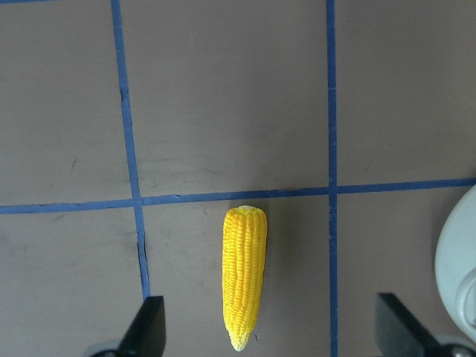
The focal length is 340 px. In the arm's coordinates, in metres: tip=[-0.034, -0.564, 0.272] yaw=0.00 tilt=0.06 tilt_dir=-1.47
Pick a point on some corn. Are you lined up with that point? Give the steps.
Corn: at (245, 226)
Where the gripper would land: (248, 190)
Gap right in the picture ≈ -0.005 m
Gap up in the picture ≈ -0.032 m
Picture right, in the arm's axes = (cos(yaw), sin(yaw)) = (cos(0.00), sin(0.00)) = (1.000, 0.000)
Picture up, in the arm's axes = (-sin(yaw), cos(yaw)) = (0.000, 1.000)
Move = gap right × picture right + gap up × picture up = -0.005 × (1.000, 0.000) + (-0.032) × (0.000, 1.000) = (-0.005, -0.032) m
New position = tip + move = (-0.034, -0.564) + (-0.005, -0.032) = (-0.039, -0.596) m
Distance to move = √((-0.005)² + (-0.032)²) = 0.032 m
Lined up (within 0.02 m)? 0.032 ≥ 0.02, so no
